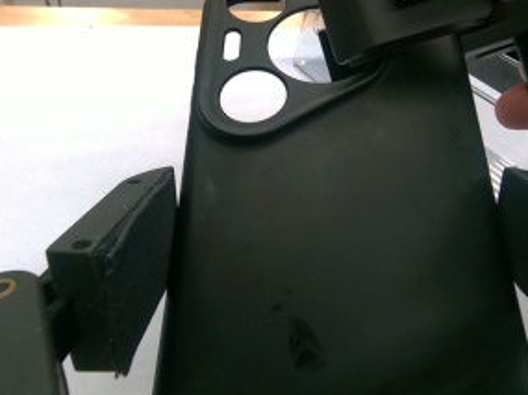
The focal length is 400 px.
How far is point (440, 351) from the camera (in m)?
0.079
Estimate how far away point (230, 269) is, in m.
0.085
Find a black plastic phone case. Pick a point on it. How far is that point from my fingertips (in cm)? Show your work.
Where the fingertips would meet: pixel (330, 192), depth: about 11.2 cm
Black plastic phone case: pixel (341, 306), depth: about 8.2 cm
Ahead = object depth - fingertip depth = 8.2 - 11.2 = -3.0 cm
Right of the fingertips: about 0.0 cm
Down from the fingertips: about 2.3 cm
Straight-line distance = sqrt(ahead^2 + right^2 + down^2) = sqrt((-3.0)^2 + 0.0^2 + 2.3^2) = 3.8 cm
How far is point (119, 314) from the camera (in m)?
0.067
